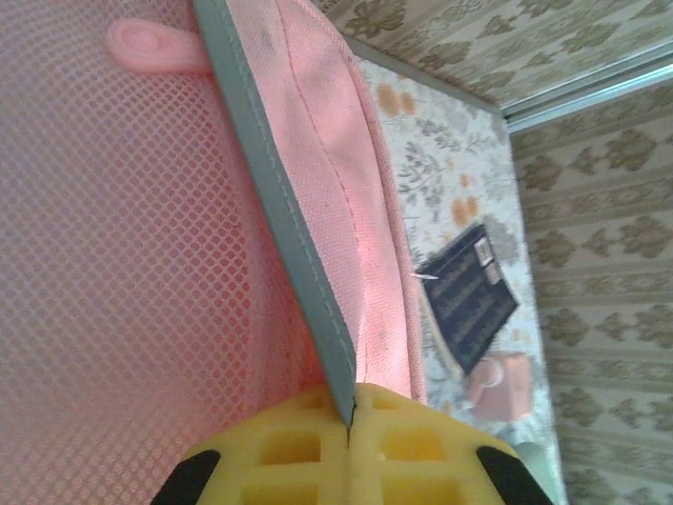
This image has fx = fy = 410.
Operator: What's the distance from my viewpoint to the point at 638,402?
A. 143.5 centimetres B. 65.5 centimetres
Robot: B.
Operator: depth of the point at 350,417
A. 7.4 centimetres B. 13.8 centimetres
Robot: A.
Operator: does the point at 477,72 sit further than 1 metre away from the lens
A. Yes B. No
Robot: B.
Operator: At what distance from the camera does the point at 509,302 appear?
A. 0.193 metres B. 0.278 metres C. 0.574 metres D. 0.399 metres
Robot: C.
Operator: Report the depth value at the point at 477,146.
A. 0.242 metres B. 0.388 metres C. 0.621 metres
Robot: C.
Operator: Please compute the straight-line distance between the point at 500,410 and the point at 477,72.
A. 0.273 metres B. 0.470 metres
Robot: B.
